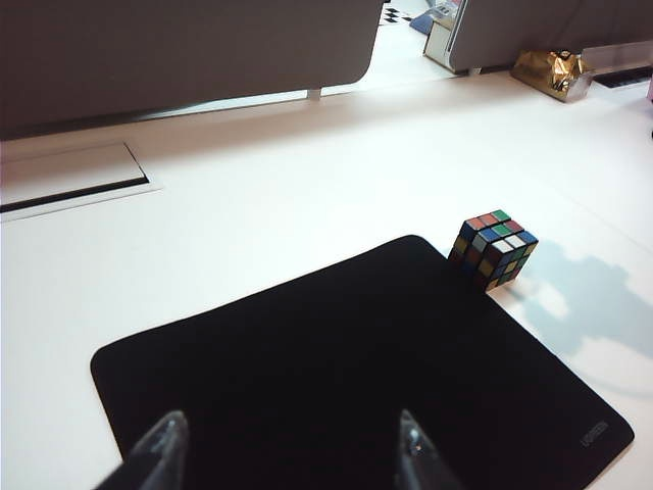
Q: If I'm looking through this camera, how far away is the surface at <630, 275>, in centimeters? Roughly is fine.
A: 56
Q: At which pixel can you see a cube, and how far away, in centimeters?
A: <493, 248>, 47 centimetres
Q: Which one is more in the foreground, the surface at <34, 189> or the surface at <369, 350>?
A: surface at <369, 350>
